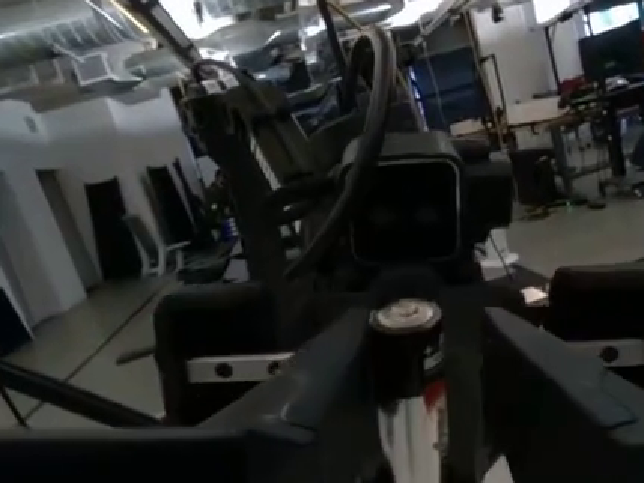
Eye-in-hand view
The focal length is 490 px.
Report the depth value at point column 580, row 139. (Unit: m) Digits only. 4.792
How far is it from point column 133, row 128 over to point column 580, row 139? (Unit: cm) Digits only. 496.5
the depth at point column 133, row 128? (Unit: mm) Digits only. 5905
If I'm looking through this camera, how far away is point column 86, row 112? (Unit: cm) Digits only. 598.0
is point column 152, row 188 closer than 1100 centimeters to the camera Yes
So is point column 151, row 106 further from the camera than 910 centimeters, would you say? No
